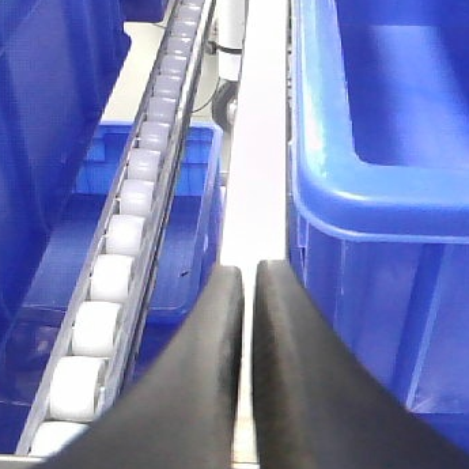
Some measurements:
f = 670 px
How far are the fingers' ends from the roller track seen at [137, 197], in meters?
about 0.285 m
